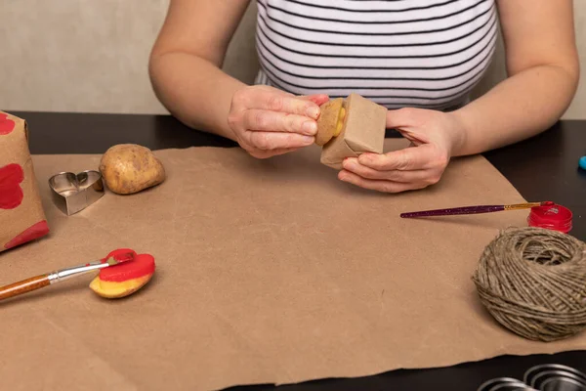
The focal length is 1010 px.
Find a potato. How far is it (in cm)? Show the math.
Pixel: (131, 168)
Edges: (100, 165), (164, 172)
Apparent span = sqrt((164 - 100)**2 + (172 - 165)**2) = 64 px
Actual span ~ 7.5 cm
Depth = focal length * actual span / apparent span = 1010 * 7.5 / 64 = 118.4 cm
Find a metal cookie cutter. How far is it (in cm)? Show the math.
Pixel: (76, 190)
Edges: (53, 195), (103, 184)
Apparent span = sqrt((103 - 53)**2 + (195 - 184)**2) = 51 px
Actual span ~ 5.9 cm
Depth = focal length * actual span / apparent span = 1010 * 5.9 / 51 = 116.8 cm
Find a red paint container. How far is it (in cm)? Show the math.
Pixel: (551, 218)
Edges: (529, 215), (570, 220)
Apparent span = sqrt((570 - 529)**2 + (220 - 215)**2) = 41 px
Actual span ~ 4.5 cm
Depth = focal length * actual span / apparent span = 1010 * 4.5 / 41 = 110.9 cm
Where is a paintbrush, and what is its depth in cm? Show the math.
Pixel: (475, 209)
Edges: (400, 215), (553, 203)
Apparent span = sqrt((553 - 400)**2 + (215 - 203)**2) = 153 px
Actual span ~ 17.1 cm
Depth = focal length * actual span / apparent span = 1010 * 17.1 / 153 = 112.9 cm
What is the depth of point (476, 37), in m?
1.354
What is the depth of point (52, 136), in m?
1.316
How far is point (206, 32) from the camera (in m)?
1.366
